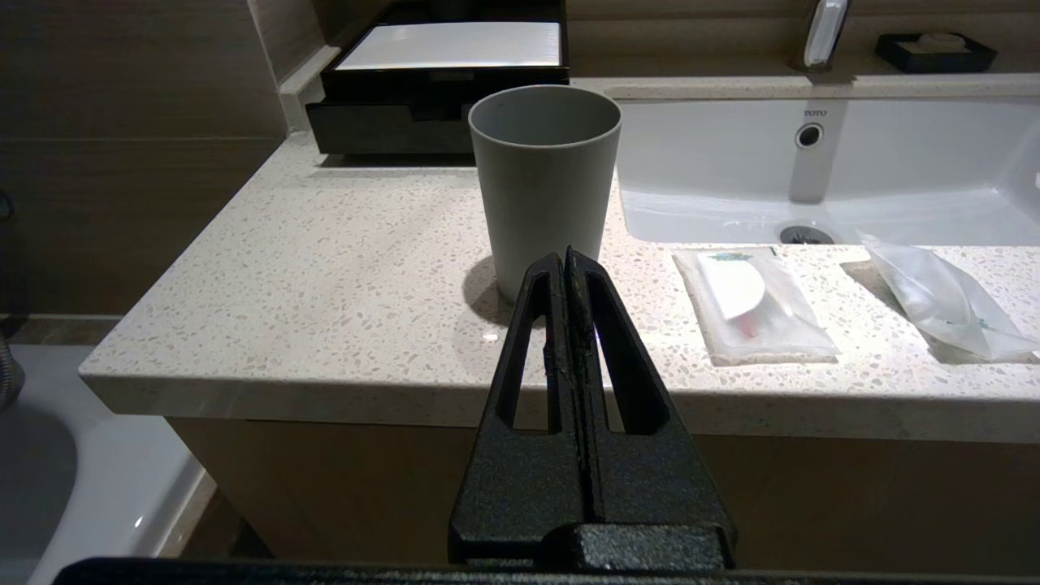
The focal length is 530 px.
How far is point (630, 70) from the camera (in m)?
0.615
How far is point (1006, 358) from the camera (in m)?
0.272
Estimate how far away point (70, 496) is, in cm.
50.5
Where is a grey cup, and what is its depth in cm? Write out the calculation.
Pixel: (544, 179)
Endpoints: (483, 200), (612, 178)
Size in the image = √((612 − 483)² + (200 − 178)²) = 131 px
Actual size ≈ 6.5 cm
Depth = focal length × actual size ÷ size in the image = 530 × 6.5 ÷ 131 = 26.3 cm
